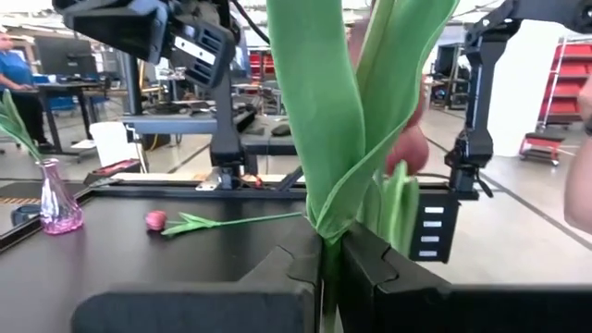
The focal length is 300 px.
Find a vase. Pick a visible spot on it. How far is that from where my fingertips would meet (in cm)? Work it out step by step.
Where the fingertips would meet: at (326, 221), depth ≈ 11.0 cm
Vase: at (60, 215), depth ≈ 59.8 cm
Ahead = object depth - fingertip depth = 59.8 - 11.0 = 48.8 cm
Right of the fingertips ≈ -49.1 cm
Down from the fingertips ≈ 7.5 cm
Distance = sqrt(ahead^2 + right^2 + down^2) = sqrt(48.8^2 + (-49.1)^2 + 7.5^2) = 69.6 cm
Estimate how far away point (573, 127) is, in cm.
448.9
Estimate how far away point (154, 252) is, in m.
0.541
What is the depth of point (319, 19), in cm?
7.1
